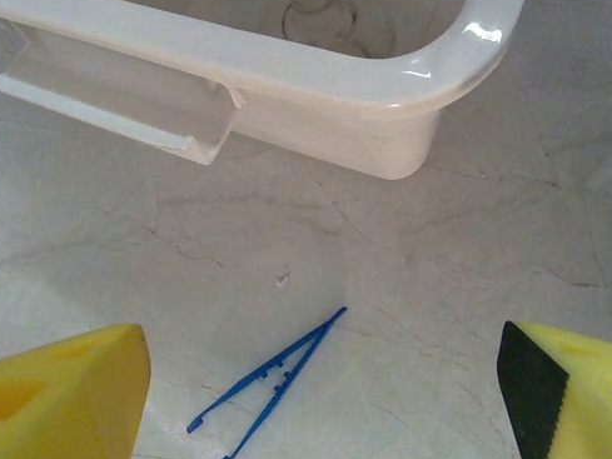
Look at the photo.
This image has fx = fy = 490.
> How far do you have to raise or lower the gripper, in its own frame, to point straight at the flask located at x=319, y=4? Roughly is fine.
4 cm up.
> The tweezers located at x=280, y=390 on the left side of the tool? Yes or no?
Yes.
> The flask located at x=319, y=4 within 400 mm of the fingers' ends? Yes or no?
Yes.
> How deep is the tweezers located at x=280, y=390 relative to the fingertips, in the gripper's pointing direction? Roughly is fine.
Approximately 11 cm.
